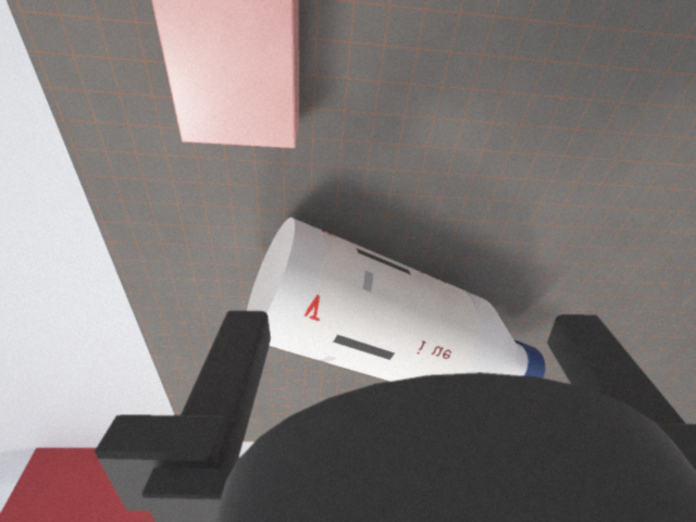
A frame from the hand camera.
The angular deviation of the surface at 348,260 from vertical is 8°.
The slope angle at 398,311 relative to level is 53°.
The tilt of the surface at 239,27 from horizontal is 0°.
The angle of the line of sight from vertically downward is 41°.
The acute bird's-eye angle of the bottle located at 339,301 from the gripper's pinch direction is 30°.
